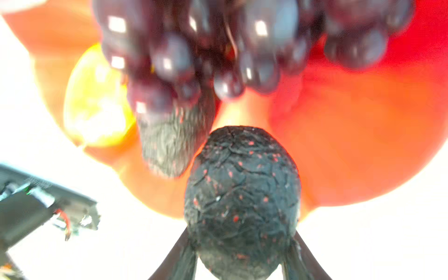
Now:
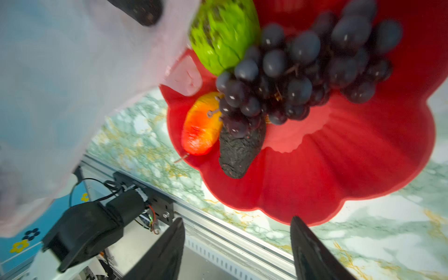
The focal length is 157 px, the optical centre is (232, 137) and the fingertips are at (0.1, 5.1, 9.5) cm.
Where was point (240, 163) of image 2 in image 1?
[173, 161]
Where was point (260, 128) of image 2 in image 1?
[203, 105]
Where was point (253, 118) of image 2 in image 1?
[184, 85]
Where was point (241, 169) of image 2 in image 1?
[176, 169]
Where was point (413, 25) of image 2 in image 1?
out of view
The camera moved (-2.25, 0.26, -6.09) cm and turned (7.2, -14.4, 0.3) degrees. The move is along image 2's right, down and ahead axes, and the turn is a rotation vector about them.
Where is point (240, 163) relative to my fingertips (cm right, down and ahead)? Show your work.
Match in image 1: (173, 161)
Lens distortion: small
Without the rotation = (173, 161) rotated by (-7.2, 14.4, -0.3) degrees = (214, 180)
Parallax in x = 214 - 240 = -26 px
Pixels from centre = 214 - 232 = -18 px
Depth = (focal length * move right - pixels from centre * move ahead) / parallax = (157 * (-2.25) - (-18) * (-6.09)) / (-26) = (-353.25 - 109.62) / (-26) = -462.87 / (-26) = 17.8 cm
Right of the camera = (x - centre x) * depth / focal length = (240 - 232) * 17.8 / 157 = 0.9 cm
Down from the camera = (y - centre y) * depth / focal length = (163 - 137) * 17.8 / 157 = 2.9 cm
From the fingertips = (right, down, depth) - fingertips = (0.9, 2.9, 17.8) - (0.1, 5.1, 9.5) = (0.8, -2.2, 8.3) cm
Between the fingers? no
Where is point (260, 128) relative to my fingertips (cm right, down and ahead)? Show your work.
Match in image 1: (203, 105)
Lens distortion: small
Without the rotation = (203, 105) rotated by (-7.2, 14.4, -0.3) degrees = (243, 126)
Parallax in x = 243 - 260 = -17 px
Pixels from centre = 243 - 232 = 11 px
Depth = (focal length * move right - pixels from centre * move ahead) / parallax = (157 * (-2.25) - 11 * (-6.09)) / (-17) = (-353.25 - (-66.99)) / (-17) = -286.26 / (-17) = 16.8 cm
Right of the camera = (x - centre x) * depth / focal length = (260 - 232) * 16.8 / 157 = 3.0 cm
Down from the camera = (y - centre y) * depth / focal length = (128 - 137) * 16.8 / 157 = -1.0 cm
From the fingertips = (right, down, depth) - fingertips = (3.0, -1.0, 16.8) - (0.1, 5.1, 9.5) = (2.9, -6.1, 7.3) cm
Between the fingers? no
